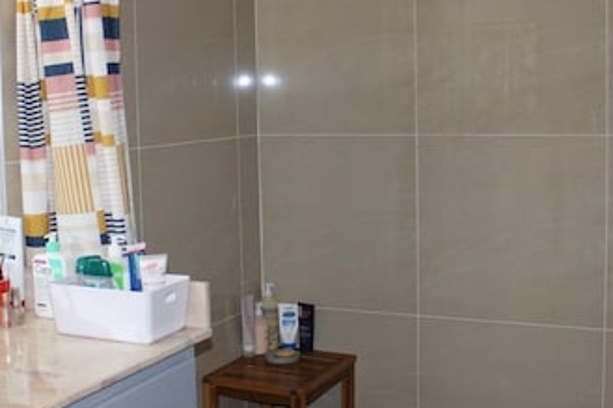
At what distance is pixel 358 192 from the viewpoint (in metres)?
3.37

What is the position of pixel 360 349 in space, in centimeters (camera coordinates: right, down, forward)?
(19, 53, 345)

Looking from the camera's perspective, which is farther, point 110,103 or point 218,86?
point 218,86

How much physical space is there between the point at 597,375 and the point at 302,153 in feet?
4.09

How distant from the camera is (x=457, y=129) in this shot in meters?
3.21

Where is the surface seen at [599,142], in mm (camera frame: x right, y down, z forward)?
(926, -196, 3053)

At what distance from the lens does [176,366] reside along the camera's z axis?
209 centimetres

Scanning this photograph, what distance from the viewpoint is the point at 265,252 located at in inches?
139

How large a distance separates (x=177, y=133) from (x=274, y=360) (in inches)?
34.3

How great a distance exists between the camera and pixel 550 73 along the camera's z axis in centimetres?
308

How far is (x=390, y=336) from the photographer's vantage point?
11.1 ft

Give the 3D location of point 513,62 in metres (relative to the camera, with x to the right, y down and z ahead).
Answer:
(0.67, -0.46, 3.12)

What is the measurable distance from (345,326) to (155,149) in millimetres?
1032

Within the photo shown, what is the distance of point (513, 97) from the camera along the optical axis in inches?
123

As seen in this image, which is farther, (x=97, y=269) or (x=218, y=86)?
(x=218, y=86)

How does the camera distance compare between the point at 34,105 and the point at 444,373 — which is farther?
the point at 444,373

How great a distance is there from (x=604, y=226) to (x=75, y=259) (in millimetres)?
1731

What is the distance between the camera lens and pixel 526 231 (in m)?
3.17

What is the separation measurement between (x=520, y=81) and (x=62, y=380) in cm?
192

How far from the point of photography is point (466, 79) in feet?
10.4

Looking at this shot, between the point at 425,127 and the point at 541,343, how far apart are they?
818 mm
